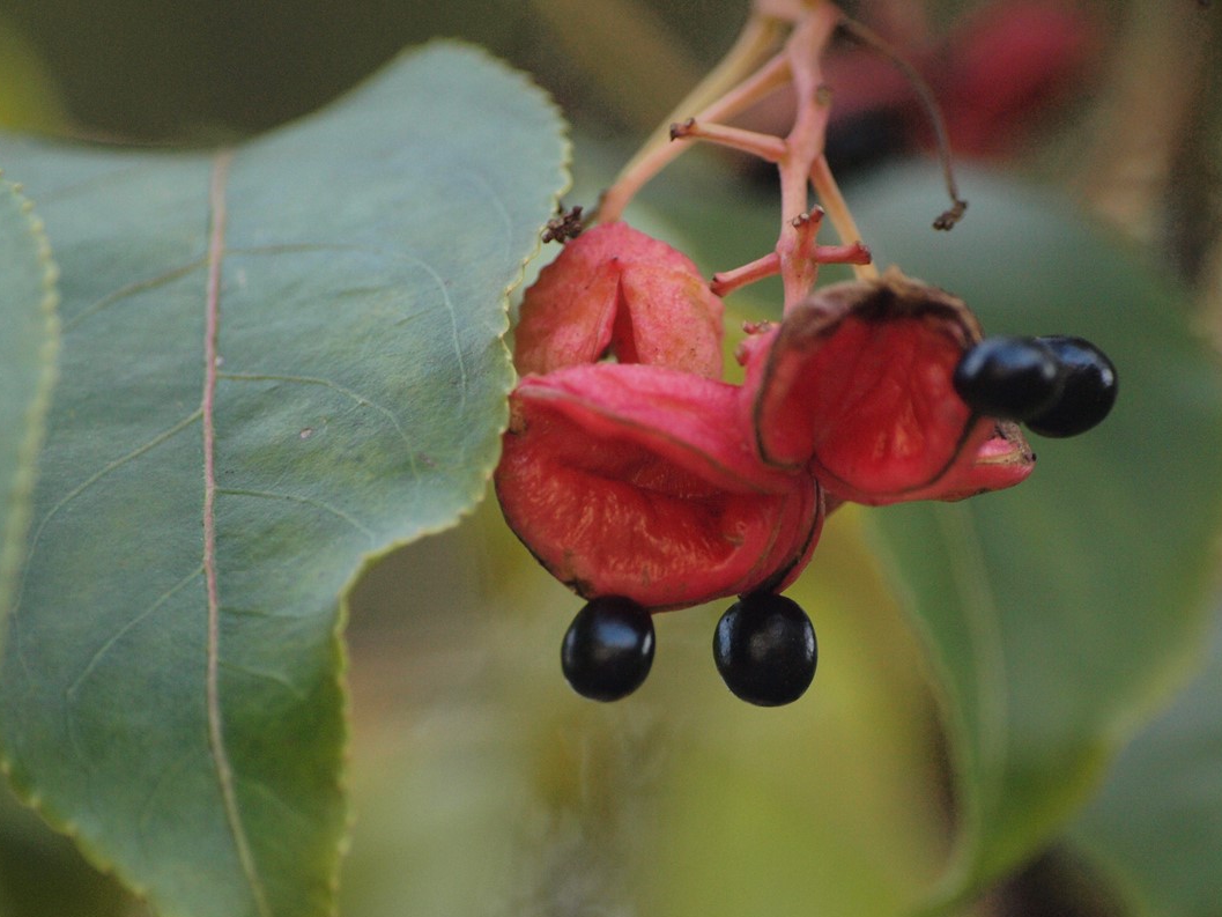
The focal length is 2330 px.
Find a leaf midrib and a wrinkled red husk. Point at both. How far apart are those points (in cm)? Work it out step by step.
Leaf midrib: at (215, 608), depth ~ 9.8 cm
Wrinkled red husk: at (649, 487), depth ~ 10.8 cm
Offset across the image ~ 1.9 cm
Depth offset = 10.8 - 9.8 = 1.0 cm
Total distance = sqrt(offset across the image**2 + depth offset**2) = sqrt(1.9**2 + 1.0**2) = 2.1 cm
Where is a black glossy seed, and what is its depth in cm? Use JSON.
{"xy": [765, 650], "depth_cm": 10.6}
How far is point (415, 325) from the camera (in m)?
0.11
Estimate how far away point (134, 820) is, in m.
0.10
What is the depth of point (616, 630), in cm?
10.5
